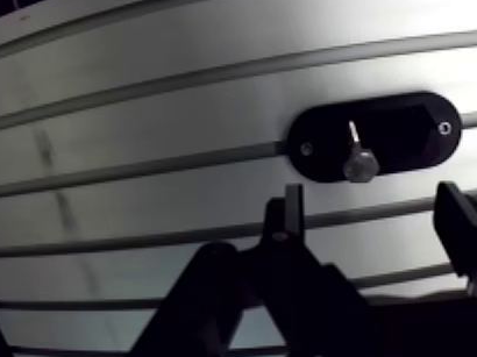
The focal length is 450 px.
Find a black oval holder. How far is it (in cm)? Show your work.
Position in the image: (413, 130)
Edge pixels: (284, 151), (462, 126)
Apparent size = √((462 − 284)² + (151 − 126)²) = 180 px
Actual size ≈ 10.6 cm
Depth = focal length × actual size / apparent size = 450 × 10.6 / 180 = 26.5 cm
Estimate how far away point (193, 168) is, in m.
0.275
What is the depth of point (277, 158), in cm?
26.9
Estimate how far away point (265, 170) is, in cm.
27.1
